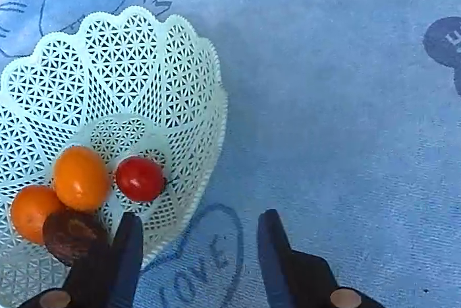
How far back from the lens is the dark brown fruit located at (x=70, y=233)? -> 222 millimeters
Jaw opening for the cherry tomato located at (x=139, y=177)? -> 31 millimeters
